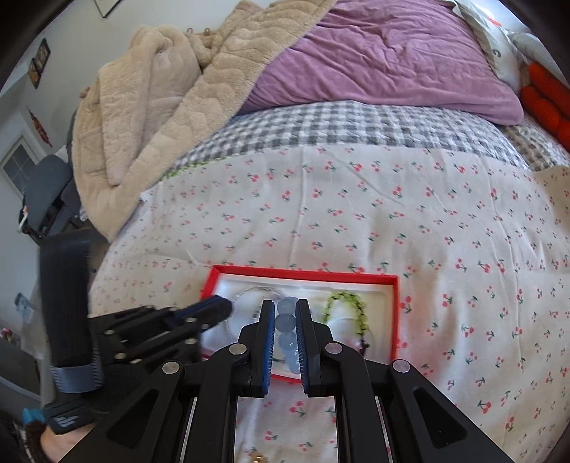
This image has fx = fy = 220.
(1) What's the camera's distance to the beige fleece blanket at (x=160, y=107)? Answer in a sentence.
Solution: The distance from the camera to the beige fleece blanket at (x=160, y=107) is 519 millimeters.
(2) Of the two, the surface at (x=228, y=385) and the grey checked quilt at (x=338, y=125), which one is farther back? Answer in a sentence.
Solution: Between the surface at (x=228, y=385) and the grey checked quilt at (x=338, y=125), the greater distance from the camera belongs to the grey checked quilt at (x=338, y=125).
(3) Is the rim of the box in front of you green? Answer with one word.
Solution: No
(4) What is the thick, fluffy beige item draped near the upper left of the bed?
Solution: It is a beige fleece blanket.
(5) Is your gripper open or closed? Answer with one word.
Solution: Closed
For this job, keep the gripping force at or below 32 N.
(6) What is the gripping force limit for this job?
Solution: 32 N
